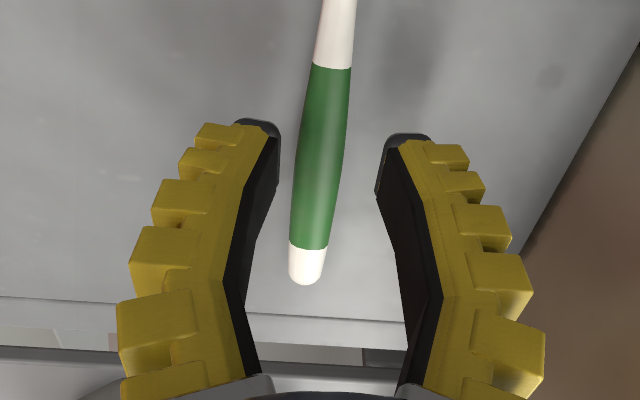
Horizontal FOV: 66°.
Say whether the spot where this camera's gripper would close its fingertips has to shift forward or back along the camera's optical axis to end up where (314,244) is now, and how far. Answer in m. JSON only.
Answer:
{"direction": "forward", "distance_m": 0.051}

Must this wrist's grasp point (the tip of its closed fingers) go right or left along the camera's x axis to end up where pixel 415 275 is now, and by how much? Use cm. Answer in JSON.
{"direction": "right", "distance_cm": 1.7}

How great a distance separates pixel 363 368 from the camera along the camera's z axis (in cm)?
30.9

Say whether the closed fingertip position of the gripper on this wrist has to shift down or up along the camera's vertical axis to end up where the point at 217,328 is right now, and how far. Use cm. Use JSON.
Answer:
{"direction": "down", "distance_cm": 2.2}

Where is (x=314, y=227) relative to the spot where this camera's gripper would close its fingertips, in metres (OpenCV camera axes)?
(-0.004, 0.010, 0.045)

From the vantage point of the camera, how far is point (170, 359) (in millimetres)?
81

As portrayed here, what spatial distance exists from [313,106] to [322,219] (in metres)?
0.04

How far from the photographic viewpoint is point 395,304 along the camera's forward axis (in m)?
0.21

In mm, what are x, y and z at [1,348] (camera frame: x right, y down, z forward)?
(-190, 89, 294)

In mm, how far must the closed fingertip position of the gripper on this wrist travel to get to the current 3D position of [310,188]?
34

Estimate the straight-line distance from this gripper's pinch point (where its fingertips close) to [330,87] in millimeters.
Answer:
31

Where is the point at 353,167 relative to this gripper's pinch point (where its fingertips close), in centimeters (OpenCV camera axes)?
(0.9, -1.0, 4.1)

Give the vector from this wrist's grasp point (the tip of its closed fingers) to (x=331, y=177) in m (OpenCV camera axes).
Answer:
(0.001, -0.006, 0.030)

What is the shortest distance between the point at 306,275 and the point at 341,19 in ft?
0.32

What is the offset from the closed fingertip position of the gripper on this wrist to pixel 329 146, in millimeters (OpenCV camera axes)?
(0, -15, 22)

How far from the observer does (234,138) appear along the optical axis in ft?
0.38

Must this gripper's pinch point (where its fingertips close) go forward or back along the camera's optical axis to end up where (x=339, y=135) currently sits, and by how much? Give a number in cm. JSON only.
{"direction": "forward", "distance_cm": 2.1}

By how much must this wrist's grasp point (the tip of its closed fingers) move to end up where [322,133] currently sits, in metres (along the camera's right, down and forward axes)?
(-0.002, -0.018, 0.019)

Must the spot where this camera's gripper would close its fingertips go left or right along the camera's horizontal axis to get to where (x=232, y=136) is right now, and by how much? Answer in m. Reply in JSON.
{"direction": "left", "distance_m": 0.023}
